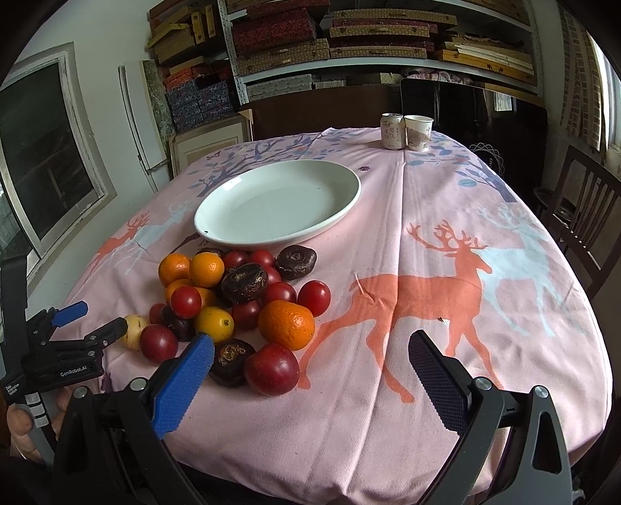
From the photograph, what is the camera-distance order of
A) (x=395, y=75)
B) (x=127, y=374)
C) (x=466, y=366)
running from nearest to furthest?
(x=466, y=366) → (x=127, y=374) → (x=395, y=75)

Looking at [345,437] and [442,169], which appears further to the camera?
[442,169]

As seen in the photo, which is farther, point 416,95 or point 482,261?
point 416,95

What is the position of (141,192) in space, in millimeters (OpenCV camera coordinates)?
(-1113, -414, 1270)

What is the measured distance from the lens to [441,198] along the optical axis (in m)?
0.330

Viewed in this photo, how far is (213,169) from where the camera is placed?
2.107ft

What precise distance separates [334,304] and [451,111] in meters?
1.291

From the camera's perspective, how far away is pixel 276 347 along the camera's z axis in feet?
0.521

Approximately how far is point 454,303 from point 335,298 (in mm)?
116

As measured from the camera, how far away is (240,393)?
157 mm

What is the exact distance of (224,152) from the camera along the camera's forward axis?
0.765 m

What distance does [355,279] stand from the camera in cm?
24.2

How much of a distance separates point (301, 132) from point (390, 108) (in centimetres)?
52.8

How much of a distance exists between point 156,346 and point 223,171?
21.12 inches

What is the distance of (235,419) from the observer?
0.138 meters

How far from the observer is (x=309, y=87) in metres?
1.172

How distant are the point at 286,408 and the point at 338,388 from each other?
0.040 metres

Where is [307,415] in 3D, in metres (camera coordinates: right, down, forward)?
(-0.002, 0.111, 0.138)

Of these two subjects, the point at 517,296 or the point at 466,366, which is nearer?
the point at 466,366

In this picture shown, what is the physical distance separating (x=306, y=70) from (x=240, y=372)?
1493mm

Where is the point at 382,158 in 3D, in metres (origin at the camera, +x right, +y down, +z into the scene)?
(0.161, -0.213, 0.497)

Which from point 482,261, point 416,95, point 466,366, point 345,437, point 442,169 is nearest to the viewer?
point 345,437

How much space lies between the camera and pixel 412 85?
93.3 cm
